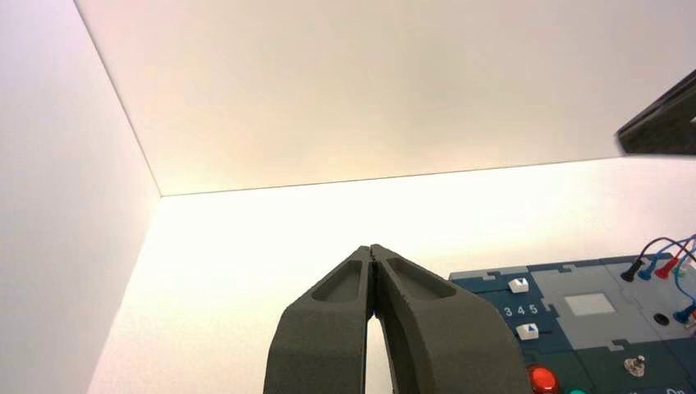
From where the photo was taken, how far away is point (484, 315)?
6.1cm

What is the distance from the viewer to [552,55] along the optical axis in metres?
0.582

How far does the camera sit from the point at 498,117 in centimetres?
64.9

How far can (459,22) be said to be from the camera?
0.531 m

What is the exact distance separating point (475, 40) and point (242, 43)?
35.5 centimetres

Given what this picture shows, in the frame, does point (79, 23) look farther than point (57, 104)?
Yes

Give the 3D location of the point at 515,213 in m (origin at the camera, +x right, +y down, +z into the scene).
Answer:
(0.297, 0.024, 0.625)

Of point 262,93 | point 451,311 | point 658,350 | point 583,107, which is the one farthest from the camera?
point 583,107

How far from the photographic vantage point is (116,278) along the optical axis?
0.499 m

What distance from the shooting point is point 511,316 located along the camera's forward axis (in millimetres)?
396

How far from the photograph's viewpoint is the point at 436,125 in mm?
643

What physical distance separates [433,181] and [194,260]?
17.69 inches

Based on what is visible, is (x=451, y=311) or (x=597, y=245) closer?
(x=451, y=311)

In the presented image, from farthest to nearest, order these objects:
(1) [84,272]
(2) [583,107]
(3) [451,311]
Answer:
(2) [583,107], (1) [84,272], (3) [451,311]

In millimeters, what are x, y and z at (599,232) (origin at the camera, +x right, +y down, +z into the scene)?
(423, 55, 591)

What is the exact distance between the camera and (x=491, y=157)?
0.706 meters

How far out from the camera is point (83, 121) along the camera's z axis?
452 mm

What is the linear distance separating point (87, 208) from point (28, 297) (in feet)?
0.440

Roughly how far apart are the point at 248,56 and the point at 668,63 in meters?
0.718

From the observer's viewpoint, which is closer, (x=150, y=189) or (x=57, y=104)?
(x=57, y=104)

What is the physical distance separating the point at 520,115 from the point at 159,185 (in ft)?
2.224

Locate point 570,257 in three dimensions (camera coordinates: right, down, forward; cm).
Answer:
(34.9, 9.0, 55.3)

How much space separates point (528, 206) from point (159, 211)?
66.5 cm
